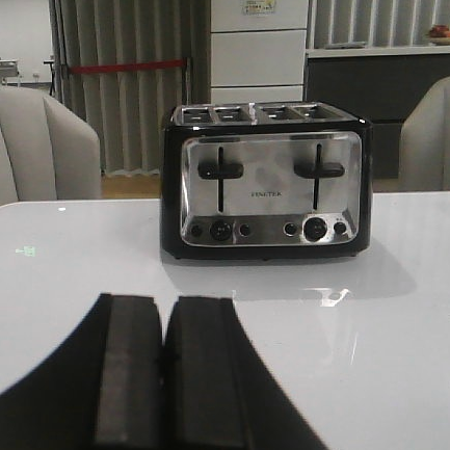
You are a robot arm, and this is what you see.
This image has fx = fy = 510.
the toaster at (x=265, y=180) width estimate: 0.249 metres
